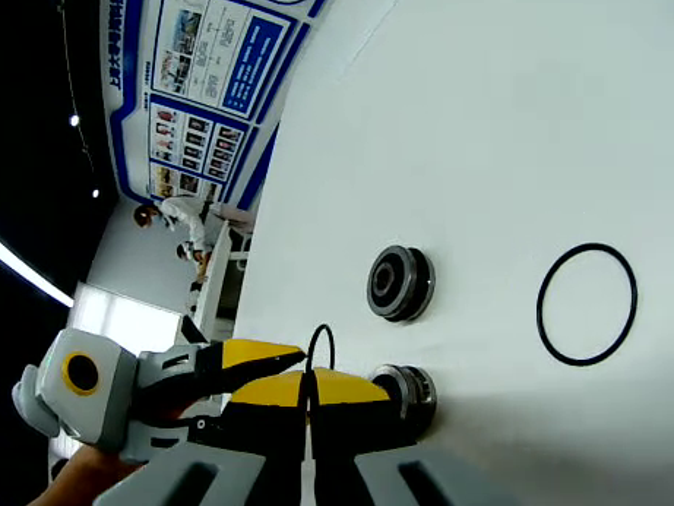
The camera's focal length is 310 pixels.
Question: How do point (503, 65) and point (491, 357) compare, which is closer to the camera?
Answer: point (491, 357)

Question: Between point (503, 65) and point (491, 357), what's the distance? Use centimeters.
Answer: about 16.1 centimeters

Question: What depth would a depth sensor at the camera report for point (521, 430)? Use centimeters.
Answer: about 9.1 centimeters

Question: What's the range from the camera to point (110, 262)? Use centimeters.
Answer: about 331.3 centimeters

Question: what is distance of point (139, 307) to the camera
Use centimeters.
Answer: about 329.5 centimeters

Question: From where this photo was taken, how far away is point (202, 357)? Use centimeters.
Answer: about 16.9 centimeters

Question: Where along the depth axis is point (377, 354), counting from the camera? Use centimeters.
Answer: about 19.4 centimeters

